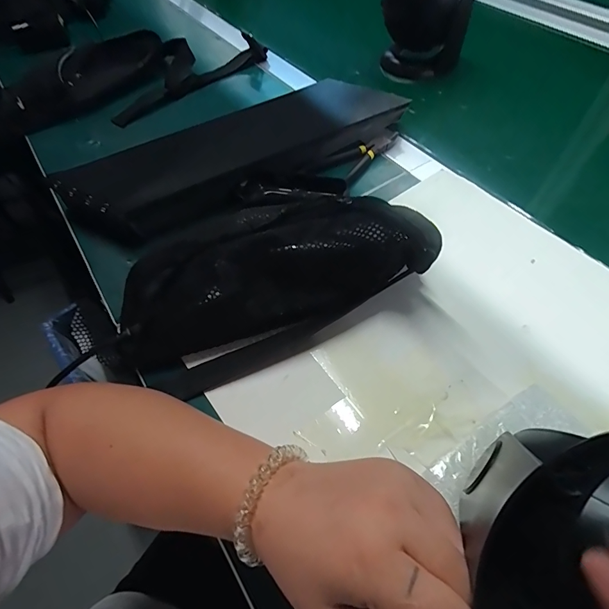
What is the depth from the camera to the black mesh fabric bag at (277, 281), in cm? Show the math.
Edge pixels: (121, 360), (402, 206)
True size across the line of sight: about 26.1 cm
Apparent size = sqrt((402 - 121)^2 + (360 - 206)^2) = 320 px
Focal length: about 380 px
Distance from the camera = focal length * true size / apparent size = 380 * 26.1 / 320 = 31.0 cm
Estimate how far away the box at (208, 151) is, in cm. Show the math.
Edge pixels: (72, 215), (408, 99)
True size across the line of sight: about 40.5 cm
Apparent size = sqrt((408 - 72)^2 + (215 - 99)^2) = 355 px
Distance from the camera = focal length * true size / apparent size = 380 * 40.5 / 355 = 43.4 cm
